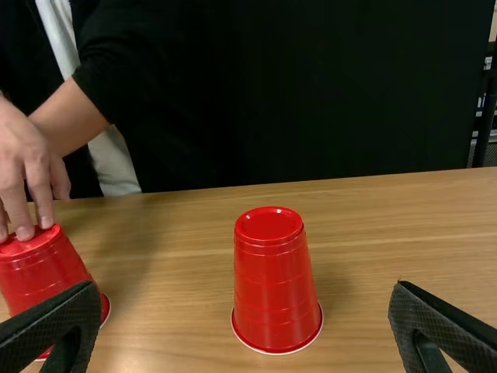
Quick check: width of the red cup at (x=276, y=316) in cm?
7.2 centimetres
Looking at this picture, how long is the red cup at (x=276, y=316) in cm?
13.6 centimetres
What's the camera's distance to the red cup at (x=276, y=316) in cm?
26.8 centimetres
